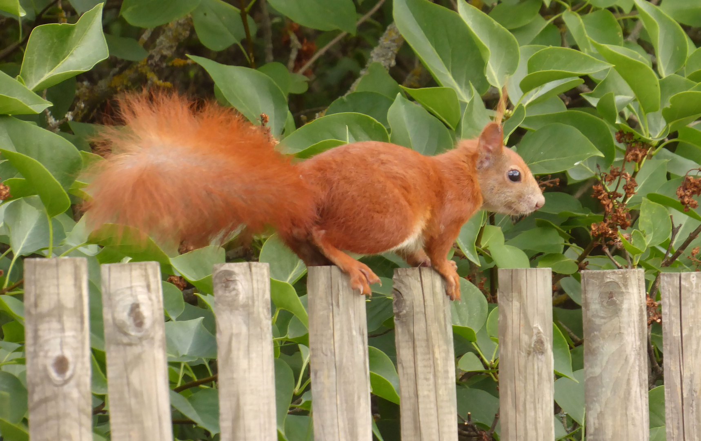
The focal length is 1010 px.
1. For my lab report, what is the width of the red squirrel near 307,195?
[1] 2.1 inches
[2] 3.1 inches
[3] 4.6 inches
[2]
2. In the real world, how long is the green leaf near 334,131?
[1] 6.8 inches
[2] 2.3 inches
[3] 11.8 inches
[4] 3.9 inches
[4]
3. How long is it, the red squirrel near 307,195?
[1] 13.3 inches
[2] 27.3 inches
[1]
